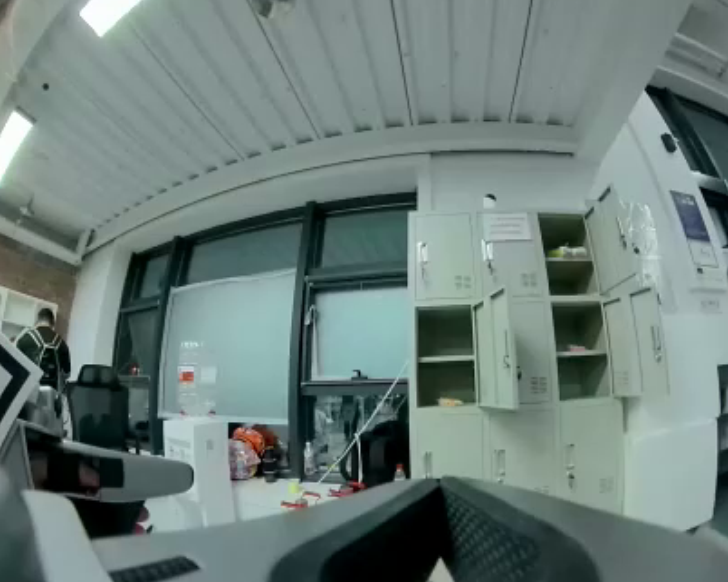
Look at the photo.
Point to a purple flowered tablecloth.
I don't see the purple flowered tablecloth anywhere in the frame.
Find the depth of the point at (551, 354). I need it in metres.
Estimated at 0.90m.
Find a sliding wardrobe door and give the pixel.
I can't answer that: there isn't a sliding wardrobe door in the photo.
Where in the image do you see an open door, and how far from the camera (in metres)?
(497, 347), 0.85m
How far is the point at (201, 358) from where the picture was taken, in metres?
Maybe 1.66m.
